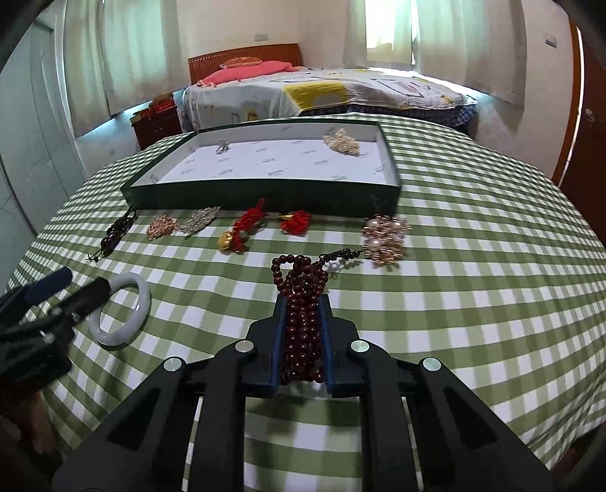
**Question:** What depth would a depth sensor at the camera report for pixel [152, 230]? Reply in plain English.
**Answer:** The picture puts pixel [152, 230] at a depth of 21.0 centimetres.

**Question:** nearer the camera? pixel [252, 277] or pixel [278, 379]
Reply in plain English.
**Answer:** Looking at pixel [252, 277] and pixel [278, 379], the camera sits closer to pixel [278, 379].

**Question:** Report the depth value at pixel [414, 235]. Reply in plain English.
**Answer:** In camera coordinates, pixel [414, 235] has a depth of 18.2 centimetres.

**Question:** is pixel [475, 179] nearer to camera compared to pixel [177, 370]
**Answer:** no

**Question:** Along the viewing direction, how far away is pixel [238, 287]? Reply in plain English.
**Answer:** The estimated depth of pixel [238, 287] from the camera is 15.8 centimetres.

